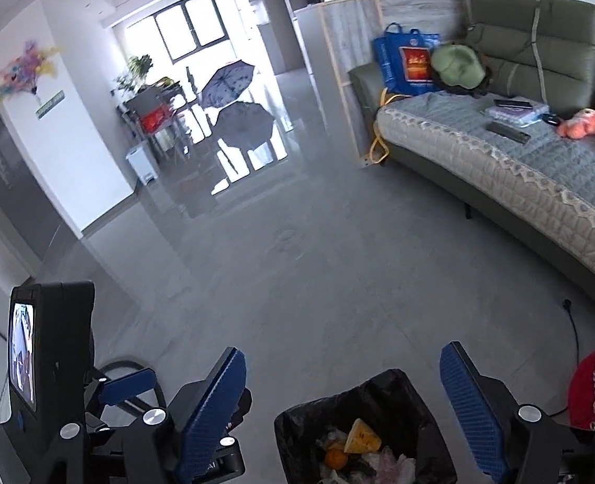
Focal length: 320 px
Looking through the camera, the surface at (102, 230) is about 259 centimeters away.
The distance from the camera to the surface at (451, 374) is 9 centimeters.
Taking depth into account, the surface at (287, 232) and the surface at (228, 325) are 55 centimeters apart.
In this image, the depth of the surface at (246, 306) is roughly 130 centimeters.
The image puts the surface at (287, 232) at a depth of 158 centimeters.
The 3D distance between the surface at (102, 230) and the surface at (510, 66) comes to 319 centimeters.
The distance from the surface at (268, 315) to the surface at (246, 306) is 13 centimeters.
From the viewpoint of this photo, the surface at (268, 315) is 123 centimeters away.
